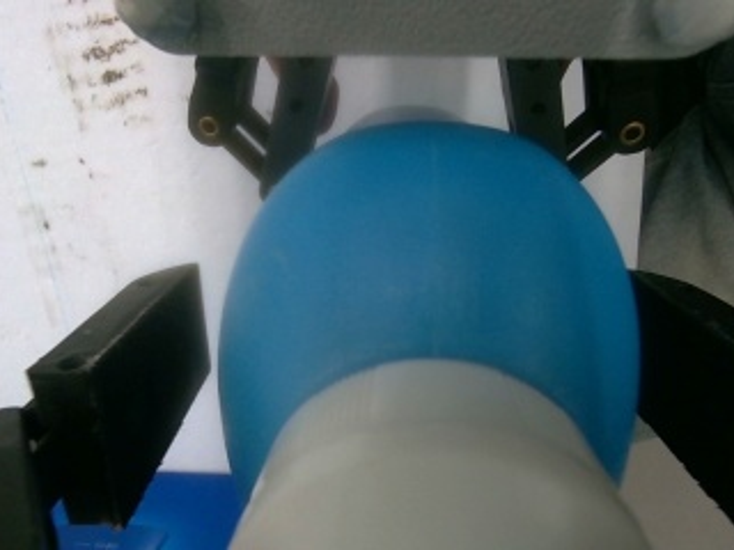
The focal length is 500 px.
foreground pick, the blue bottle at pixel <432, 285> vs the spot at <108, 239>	blue bottle at pixel <432, 285>
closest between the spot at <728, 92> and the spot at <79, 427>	spot at <79, 427>
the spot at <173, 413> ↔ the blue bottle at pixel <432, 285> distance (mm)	54
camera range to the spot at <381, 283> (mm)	69
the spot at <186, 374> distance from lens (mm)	95
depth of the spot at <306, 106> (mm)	95
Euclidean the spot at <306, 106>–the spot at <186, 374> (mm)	56
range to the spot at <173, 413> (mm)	89
